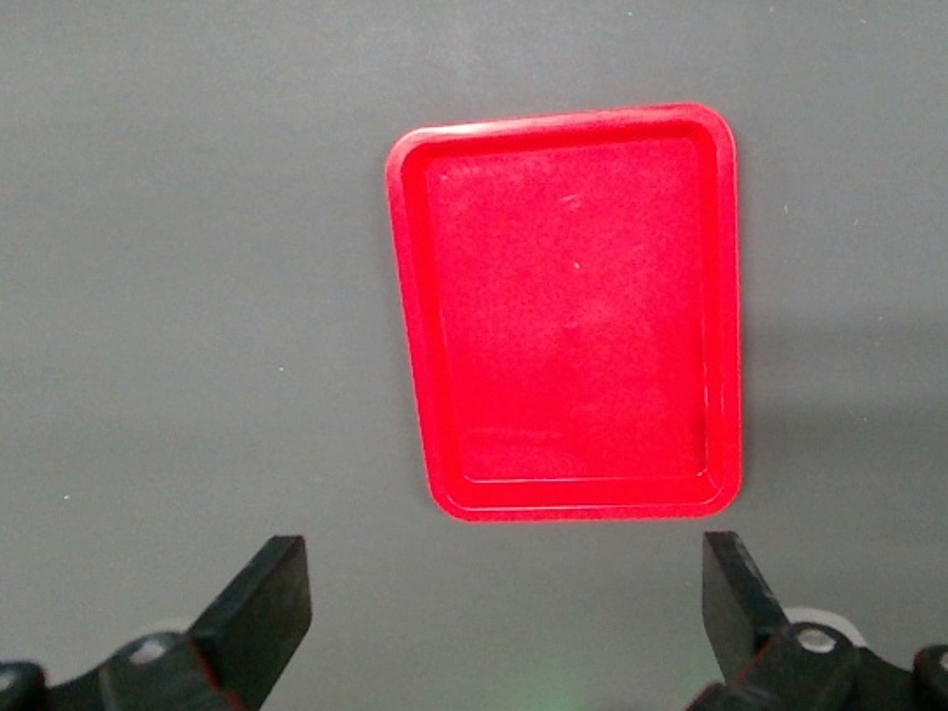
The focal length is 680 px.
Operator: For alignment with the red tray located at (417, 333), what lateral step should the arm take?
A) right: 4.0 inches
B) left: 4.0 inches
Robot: B
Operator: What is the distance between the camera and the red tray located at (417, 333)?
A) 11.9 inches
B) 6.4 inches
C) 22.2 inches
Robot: C
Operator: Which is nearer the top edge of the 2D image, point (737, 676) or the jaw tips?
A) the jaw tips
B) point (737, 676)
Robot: A
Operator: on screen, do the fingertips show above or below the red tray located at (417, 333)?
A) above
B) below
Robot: B
